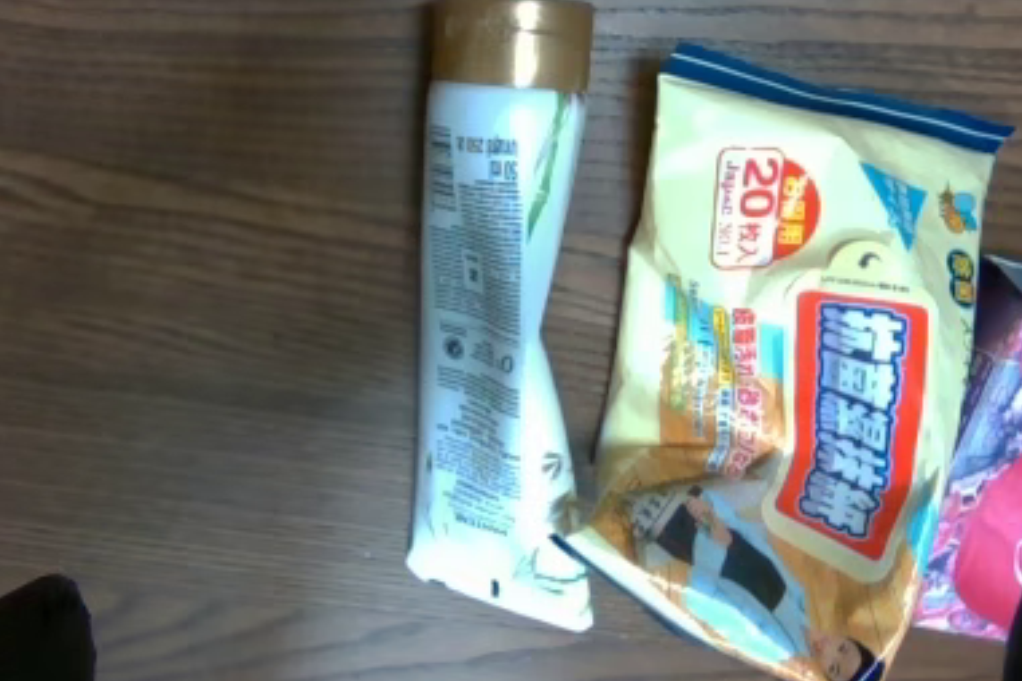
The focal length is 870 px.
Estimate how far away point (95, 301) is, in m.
0.30
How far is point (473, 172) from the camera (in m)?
0.25
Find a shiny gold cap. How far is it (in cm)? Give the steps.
Location: (511, 38)
Edges: (435, 35), (588, 47)
Apparent span = sqrt((588 - 435)**2 + (47 - 35)**2) = 153 px
Real span ~ 4.5 cm
Depth = focal length * real span / apparent span = 870 * 4.5 / 153 = 25.6 cm
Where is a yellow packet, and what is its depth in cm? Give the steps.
Location: (803, 261)
Edges: (730, 652), (841, 92)
Apparent span = sqrt((841 - 730)**2 + (652 - 92)**2) = 571 px
Real span ~ 18.6 cm
Depth = focal length * real span / apparent span = 870 * 18.6 / 571 = 28.3 cm
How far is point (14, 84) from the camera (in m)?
0.28
